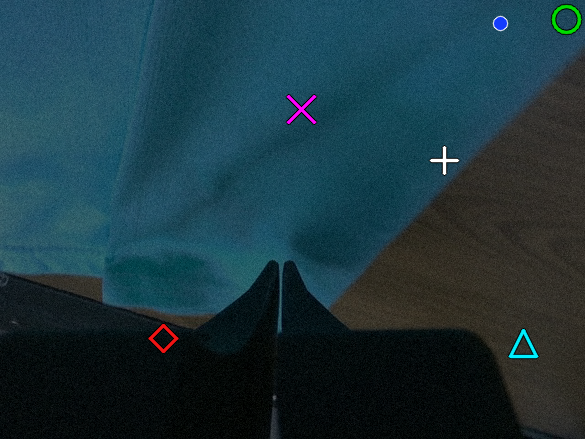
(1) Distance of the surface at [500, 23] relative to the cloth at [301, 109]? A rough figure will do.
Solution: 51 mm
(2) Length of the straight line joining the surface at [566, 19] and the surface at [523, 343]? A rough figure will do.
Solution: 171 mm
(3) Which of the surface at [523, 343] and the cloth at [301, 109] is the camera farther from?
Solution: the surface at [523, 343]
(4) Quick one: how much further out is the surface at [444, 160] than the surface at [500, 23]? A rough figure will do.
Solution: 31 mm
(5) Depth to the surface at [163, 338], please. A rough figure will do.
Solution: 34 mm
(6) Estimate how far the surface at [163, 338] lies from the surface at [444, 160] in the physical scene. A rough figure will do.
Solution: 102 mm
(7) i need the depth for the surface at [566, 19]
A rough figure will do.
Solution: 79 mm
